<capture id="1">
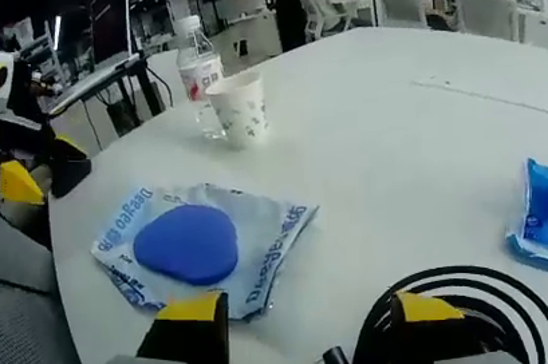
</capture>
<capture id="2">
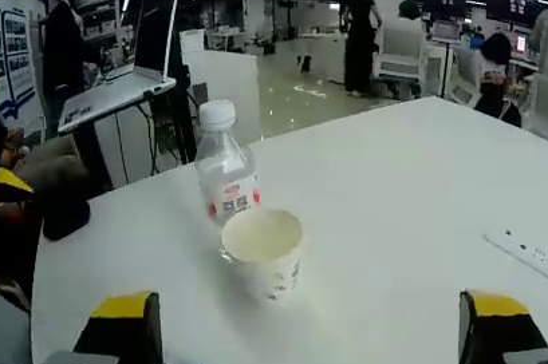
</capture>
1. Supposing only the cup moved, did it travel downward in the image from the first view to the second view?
Yes
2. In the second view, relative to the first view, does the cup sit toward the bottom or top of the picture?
Bottom
